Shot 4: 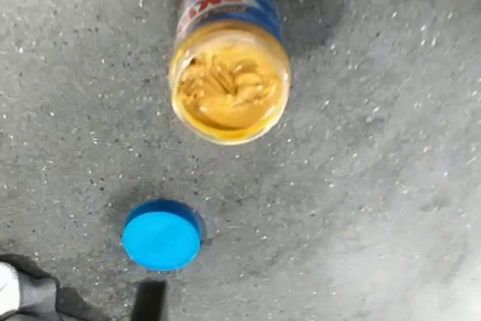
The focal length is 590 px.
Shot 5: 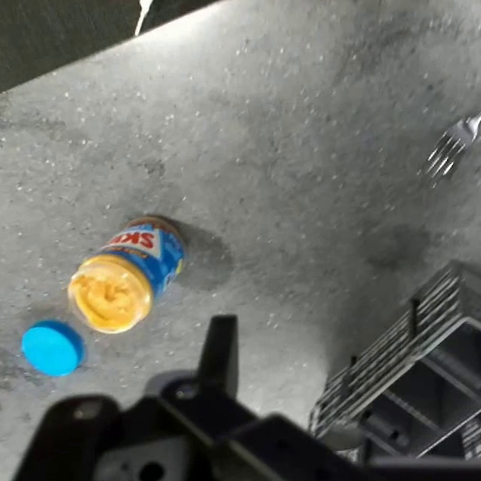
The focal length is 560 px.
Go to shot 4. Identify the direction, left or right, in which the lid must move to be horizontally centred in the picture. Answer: Right
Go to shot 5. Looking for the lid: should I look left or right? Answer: Left
